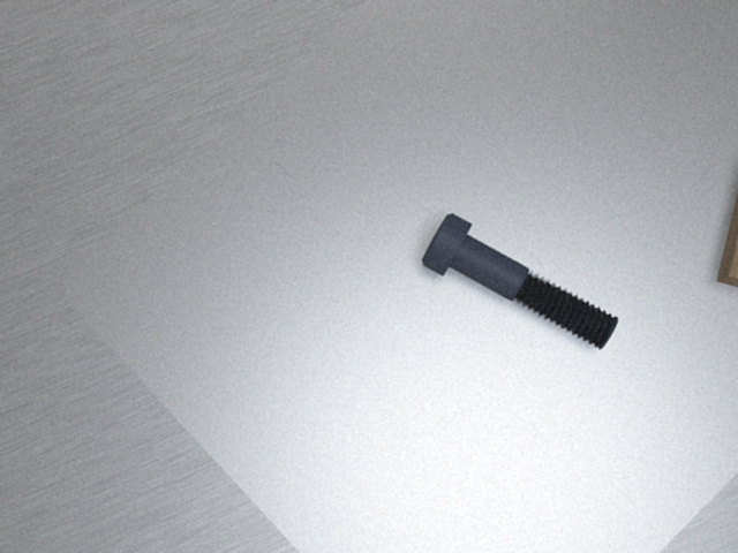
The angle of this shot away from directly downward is 9°.
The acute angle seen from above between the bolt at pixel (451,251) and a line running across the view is 29°.
